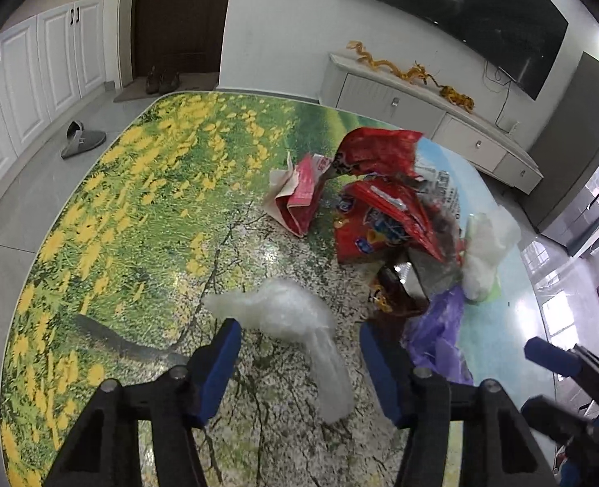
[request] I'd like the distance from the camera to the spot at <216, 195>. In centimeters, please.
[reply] Roughly 21.4 cm.
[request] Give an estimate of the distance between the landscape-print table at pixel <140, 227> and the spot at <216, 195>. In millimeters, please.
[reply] Roughly 73 mm.
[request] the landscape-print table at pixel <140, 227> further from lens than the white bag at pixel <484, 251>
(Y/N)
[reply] Y.
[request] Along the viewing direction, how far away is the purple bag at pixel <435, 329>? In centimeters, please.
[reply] Roughly 14.0 cm.
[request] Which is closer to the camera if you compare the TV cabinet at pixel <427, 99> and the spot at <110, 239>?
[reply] The spot at <110, 239>.
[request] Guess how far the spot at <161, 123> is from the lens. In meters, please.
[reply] Roughly 0.274 m.
